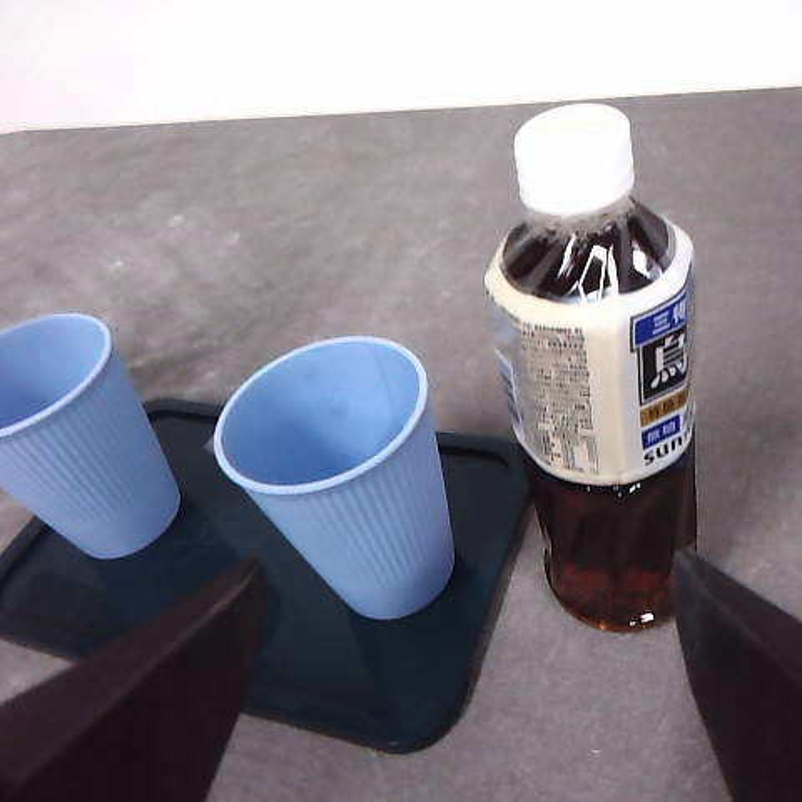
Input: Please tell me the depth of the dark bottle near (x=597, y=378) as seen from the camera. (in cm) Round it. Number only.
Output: 21
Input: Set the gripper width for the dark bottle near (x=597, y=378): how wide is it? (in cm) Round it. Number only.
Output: 6
